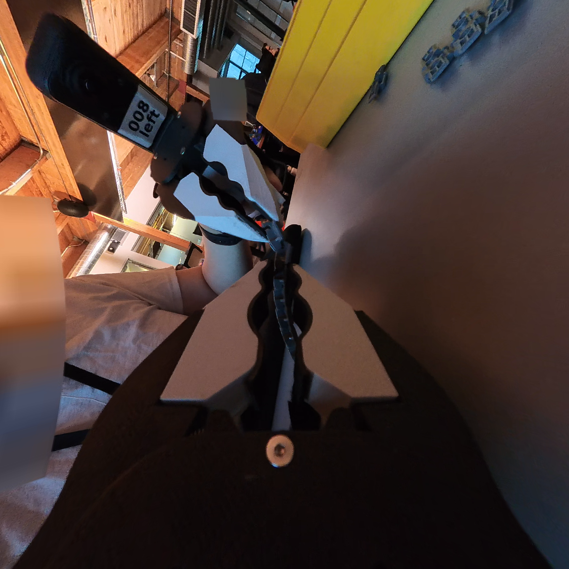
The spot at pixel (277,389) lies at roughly 8 in from the camera.
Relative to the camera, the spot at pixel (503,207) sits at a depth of 4 in.
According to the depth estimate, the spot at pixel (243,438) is 2 in from the camera.
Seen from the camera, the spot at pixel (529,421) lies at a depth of 3 in.
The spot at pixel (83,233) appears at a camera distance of 180 in.
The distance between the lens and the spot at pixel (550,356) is 3 in.
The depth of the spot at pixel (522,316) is 3 in.
